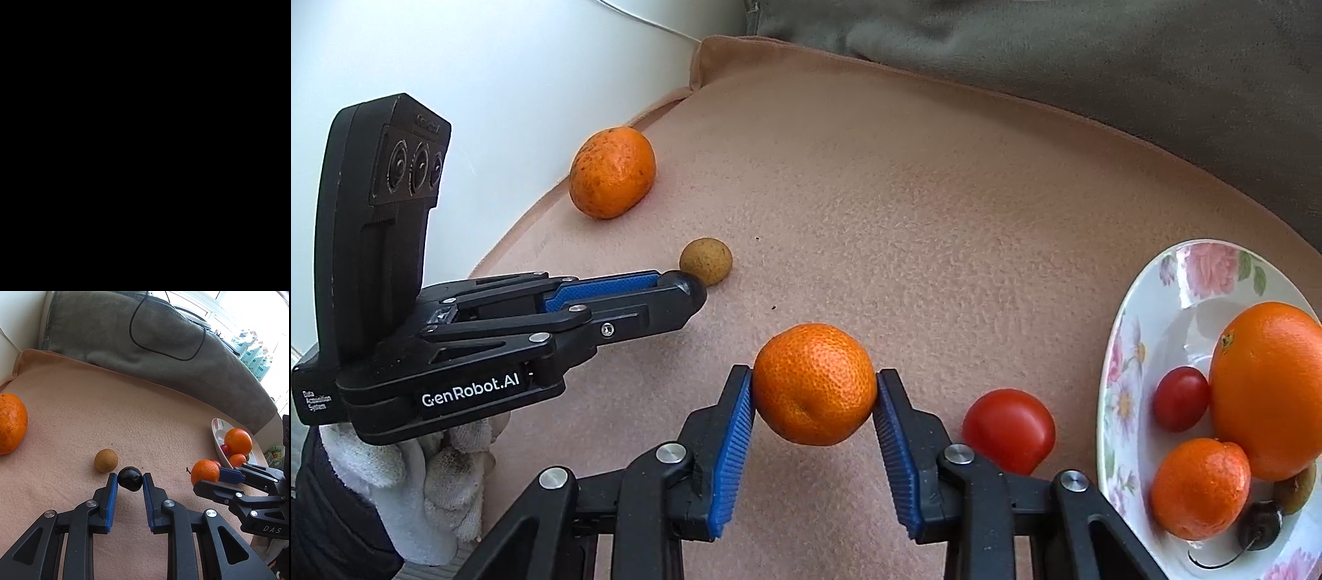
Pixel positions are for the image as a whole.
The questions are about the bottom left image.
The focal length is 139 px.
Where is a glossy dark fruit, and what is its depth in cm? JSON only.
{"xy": [130, 481], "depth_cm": 11.6}
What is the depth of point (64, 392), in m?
0.201
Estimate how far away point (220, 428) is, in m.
0.283
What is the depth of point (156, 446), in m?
0.197
